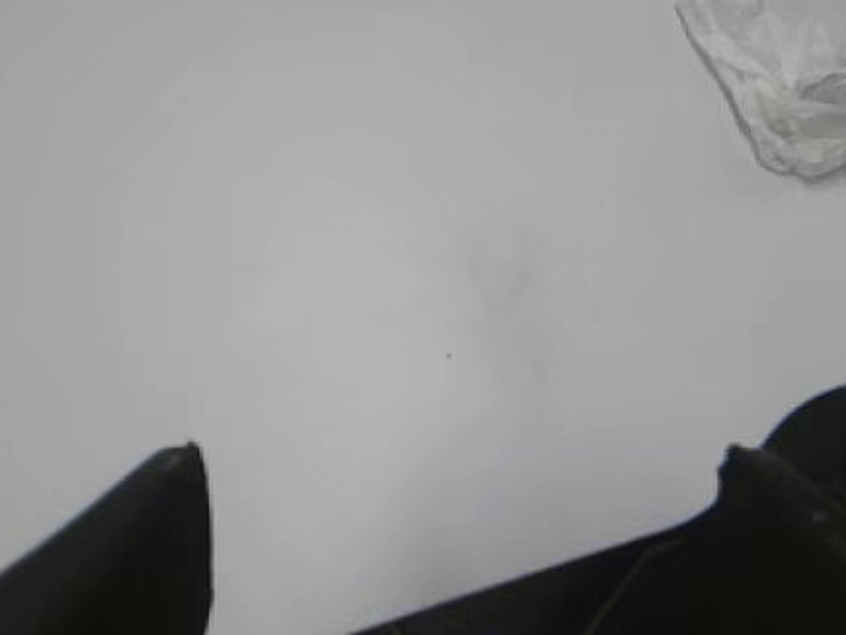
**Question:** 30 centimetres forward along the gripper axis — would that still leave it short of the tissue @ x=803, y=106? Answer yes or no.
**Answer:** No.

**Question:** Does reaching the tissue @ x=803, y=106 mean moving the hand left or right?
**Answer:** Easy: right.

